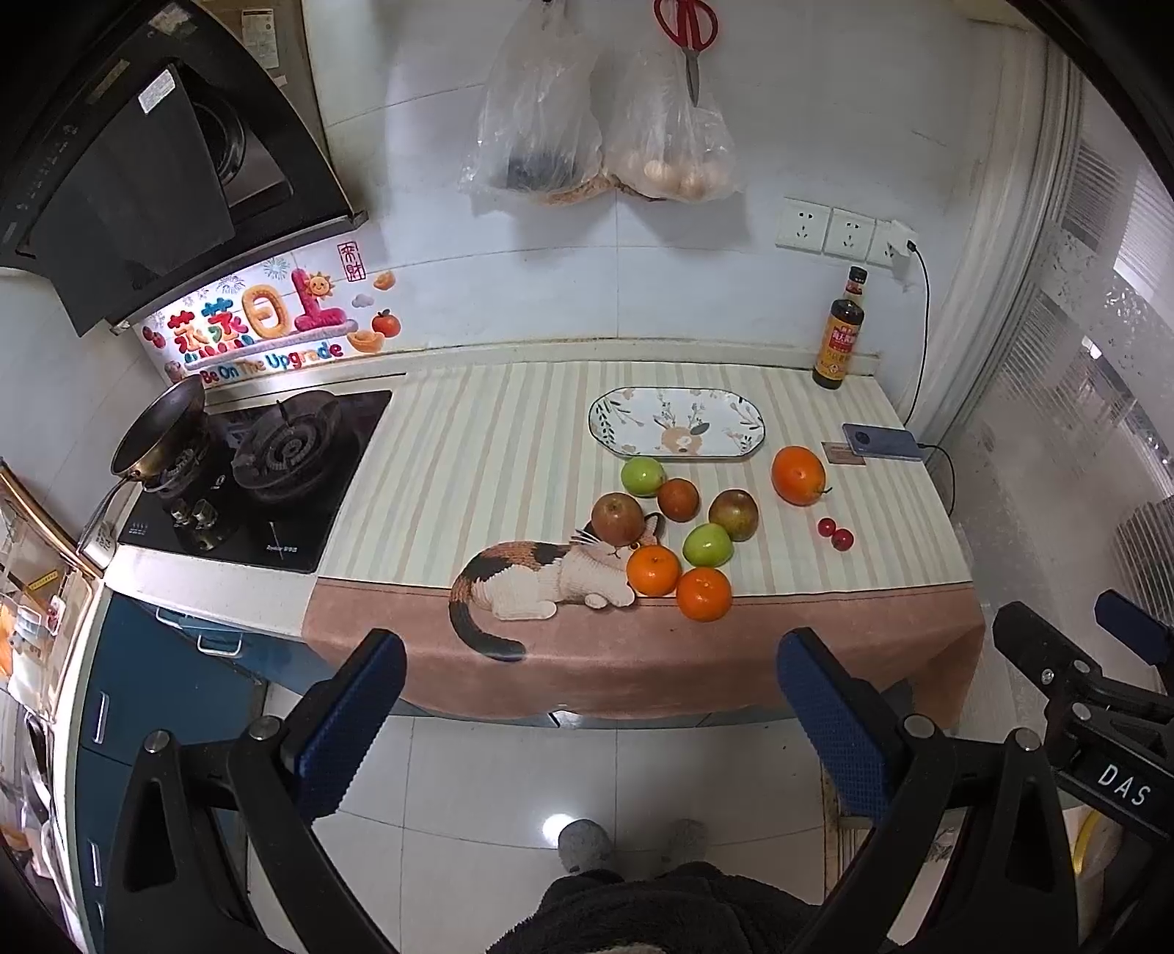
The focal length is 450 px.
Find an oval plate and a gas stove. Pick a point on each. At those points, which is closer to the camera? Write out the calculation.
Oval plate: pixel (633, 422), depth ≈ 71.2 cm
Gas stove: pixel (254, 492), depth ≈ 64.5 cm
Comparison: 64.5 < 71.2
Closer to the camera: gas stove
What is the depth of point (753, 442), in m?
0.66
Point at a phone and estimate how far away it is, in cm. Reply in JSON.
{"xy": [870, 442], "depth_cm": 67.4}
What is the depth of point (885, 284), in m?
0.64
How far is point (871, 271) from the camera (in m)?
0.63
